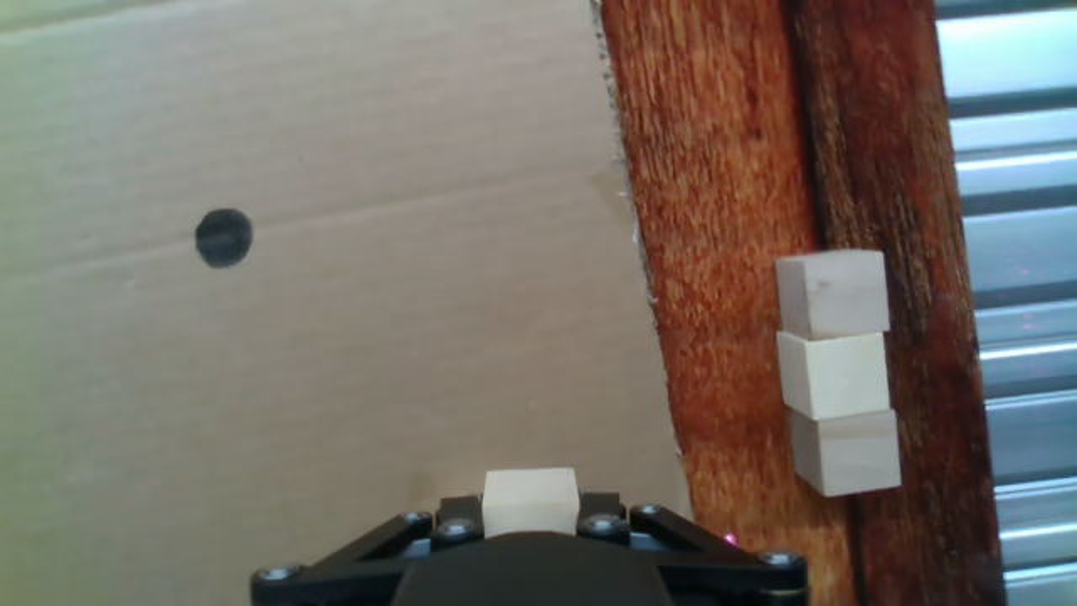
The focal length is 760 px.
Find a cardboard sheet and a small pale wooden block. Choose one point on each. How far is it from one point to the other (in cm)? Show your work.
Cardboard sheet: at (253, 404), depth ≈ 29.7 cm
Small pale wooden block: at (847, 457), depth ≈ 28.9 cm
Gap in the image plane ≈ 22.9 cm
Depth gap = 29.7 - 28.9 = 0.8 cm
Distance = sqrt(gap in the image plane^2 + depth gap^2) = sqrt(22.9^2 + 0.8^2) = 22.9 cm
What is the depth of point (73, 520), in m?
0.30
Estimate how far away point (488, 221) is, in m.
0.29
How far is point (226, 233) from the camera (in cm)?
29.0
